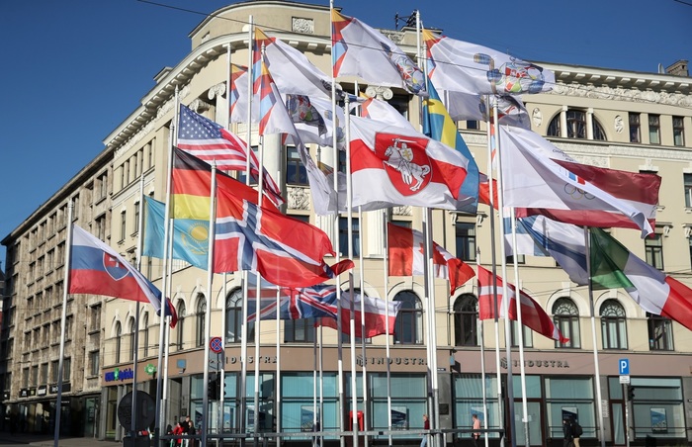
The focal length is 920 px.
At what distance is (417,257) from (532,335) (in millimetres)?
21383

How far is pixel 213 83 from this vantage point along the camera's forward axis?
1745 inches

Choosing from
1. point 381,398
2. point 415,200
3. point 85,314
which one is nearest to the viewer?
point 415,200

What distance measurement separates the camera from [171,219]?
21406 millimetres

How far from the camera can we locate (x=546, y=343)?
44688mm

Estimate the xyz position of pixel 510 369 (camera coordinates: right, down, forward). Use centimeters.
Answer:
(367, 325, 2042)

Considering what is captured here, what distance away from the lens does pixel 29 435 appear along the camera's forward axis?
2825 inches

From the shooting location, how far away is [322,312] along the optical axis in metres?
24.8

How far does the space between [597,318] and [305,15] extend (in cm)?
2077

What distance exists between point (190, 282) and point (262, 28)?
12.7m

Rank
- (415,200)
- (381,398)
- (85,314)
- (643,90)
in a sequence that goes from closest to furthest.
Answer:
1. (415,200)
2. (381,398)
3. (643,90)
4. (85,314)

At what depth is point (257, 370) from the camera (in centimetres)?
2153

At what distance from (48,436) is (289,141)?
47.4 meters

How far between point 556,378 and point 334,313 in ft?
74.4

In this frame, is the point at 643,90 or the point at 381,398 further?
the point at 643,90

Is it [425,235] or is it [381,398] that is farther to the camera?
[381,398]

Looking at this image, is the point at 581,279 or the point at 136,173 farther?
the point at 136,173

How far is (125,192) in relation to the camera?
56.2 m

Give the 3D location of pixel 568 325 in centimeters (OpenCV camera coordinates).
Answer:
(1094, 502, 4497)

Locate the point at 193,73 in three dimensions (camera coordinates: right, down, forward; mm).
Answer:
(-7671, -7522, 46031)

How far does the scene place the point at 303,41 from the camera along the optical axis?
4306 centimetres

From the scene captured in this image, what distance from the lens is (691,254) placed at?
4822 cm

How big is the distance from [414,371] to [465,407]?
316 cm
